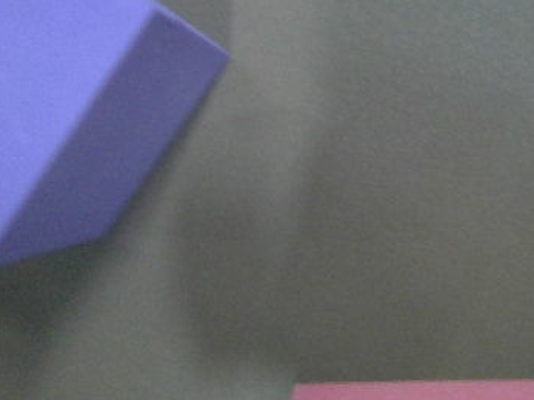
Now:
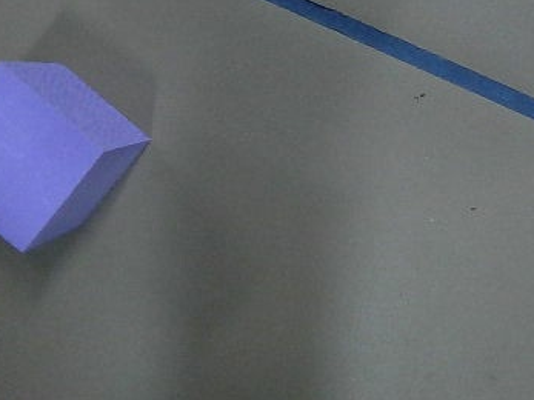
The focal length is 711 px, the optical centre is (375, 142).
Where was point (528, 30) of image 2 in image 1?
out of view
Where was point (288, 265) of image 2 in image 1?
[519, 277]
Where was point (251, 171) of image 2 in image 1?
[431, 99]
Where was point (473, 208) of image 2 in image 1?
out of view
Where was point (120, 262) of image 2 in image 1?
[188, 303]
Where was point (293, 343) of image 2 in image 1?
out of view
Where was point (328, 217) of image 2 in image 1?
out of view
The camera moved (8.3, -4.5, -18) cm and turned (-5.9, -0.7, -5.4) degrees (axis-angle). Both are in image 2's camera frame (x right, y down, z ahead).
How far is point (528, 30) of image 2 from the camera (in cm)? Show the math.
Same point in image 1: out of view, so can't triangulate
Depth ≈ 36.0 cm
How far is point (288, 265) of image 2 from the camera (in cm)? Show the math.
Same point in image 1: (519, 277)
Lens distortion: small
Without the rotation = (519, 277) rotated by (5.9, 0.7, 5.4) degrees = (516, 216)
Parallax in x = 516 - 288 = 228 px
Pixels from centre = 516 - 375 = 141 px
Depth = (focal length * move right - pixels from centre * move ahead) / parallax = (711 * 8.3 - 141 * (-18)) / 228 = (5901.3 - (-2538)) / 228 = 8439.3 / 228 = 37.0 cm
